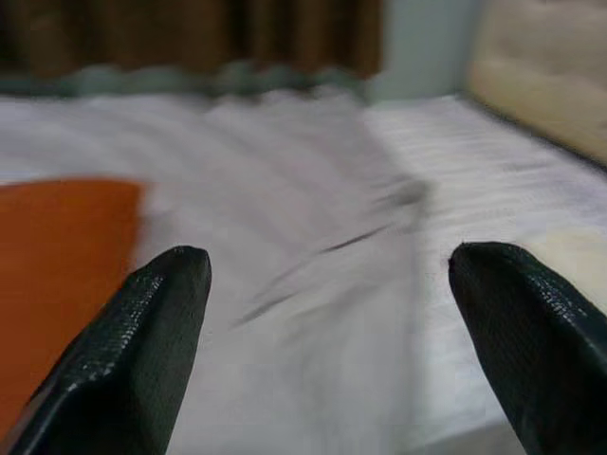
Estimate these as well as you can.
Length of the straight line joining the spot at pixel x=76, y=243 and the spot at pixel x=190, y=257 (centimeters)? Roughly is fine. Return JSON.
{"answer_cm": 38}
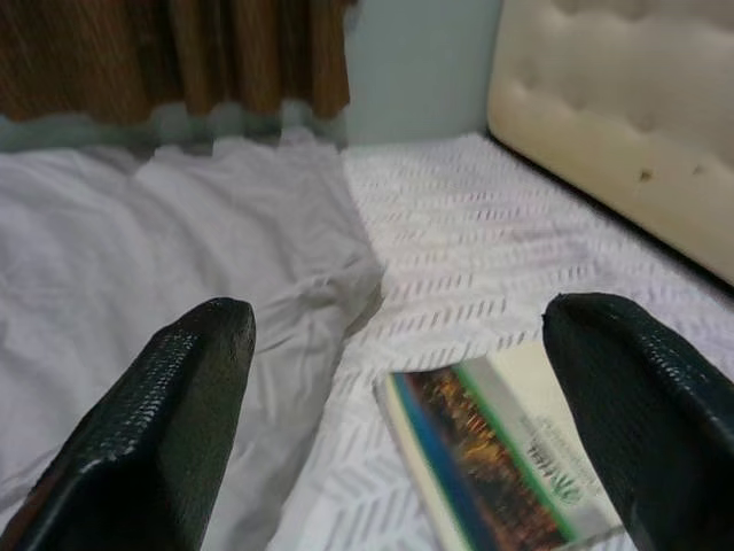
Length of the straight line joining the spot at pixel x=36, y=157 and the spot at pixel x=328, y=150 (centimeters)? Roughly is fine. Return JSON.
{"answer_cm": 55}
